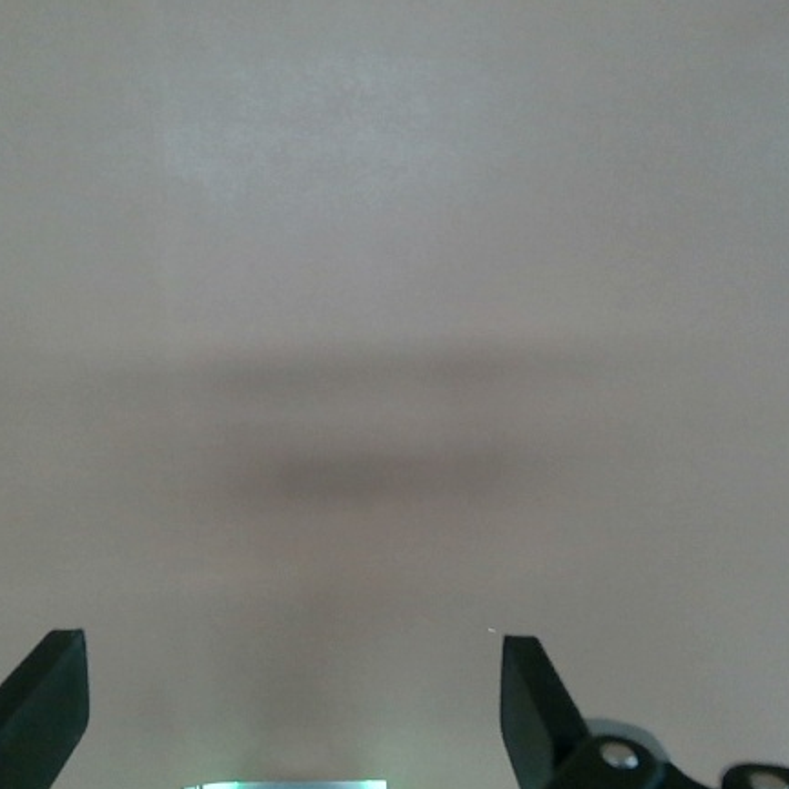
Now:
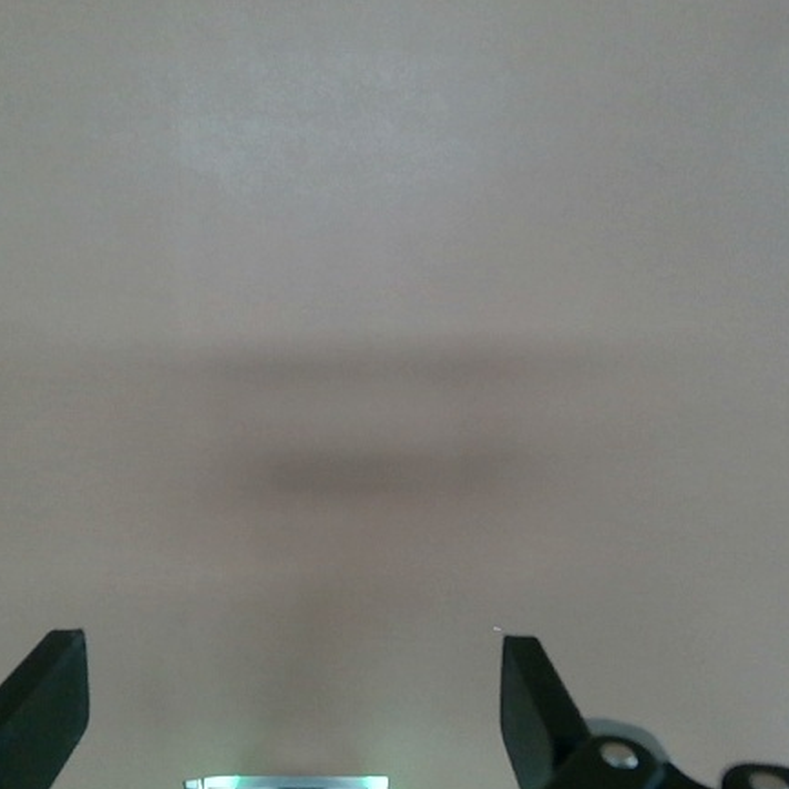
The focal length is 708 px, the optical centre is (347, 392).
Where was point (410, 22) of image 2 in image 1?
[389, 27]
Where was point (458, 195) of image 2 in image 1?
[441, 198]
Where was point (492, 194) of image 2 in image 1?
[475, 195]
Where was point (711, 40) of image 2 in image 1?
[689, 38]
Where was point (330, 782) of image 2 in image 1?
[329, 787]
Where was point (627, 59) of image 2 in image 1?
[606, 58]
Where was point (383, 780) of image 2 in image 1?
[382, 784]
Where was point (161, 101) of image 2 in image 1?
[143, 111]
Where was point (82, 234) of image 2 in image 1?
[69, 244]
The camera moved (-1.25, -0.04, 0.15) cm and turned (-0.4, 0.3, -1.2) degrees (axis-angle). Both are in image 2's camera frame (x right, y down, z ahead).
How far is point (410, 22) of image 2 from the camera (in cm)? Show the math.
Same point in image 1: (389, 27)
Lens distortion: small
Corrected for the turn = (389, 27) rotated by (0.4, -0.3, 1.2) degrees = (393, 22)
Disparity in x = 393 - 410 = -17 px
Pixels from centre = 393 - 347 = 46 px
Depth = (focal length · move right - pixels from centre · move ahead) / disparity = (708 · (-1.25) - 46 · 0.15) / (-17) = (-885 - 6.9) / (-17) = -891.9 / (-17) = 52.5 cm
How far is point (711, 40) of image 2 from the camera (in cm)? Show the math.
Same point in image 1: (689, 38)
Lens distortion: small
Corrected for the turn = (689, 38) rotated by (0.4, -0.3, 1.2) degrees = (693, 40)
Disparity in x = 693 - 711 = -18 px
Pixels from centre = 693 - 347 = 346 px
Depth = (focal length · move right - pixels from centre · move ahead) / disparity = (708 · (-1.25) - 346 · 0.15) / (-18) = (-885 - 51.9) / (-18) = -936.9 / (-18) = 52.0 cm
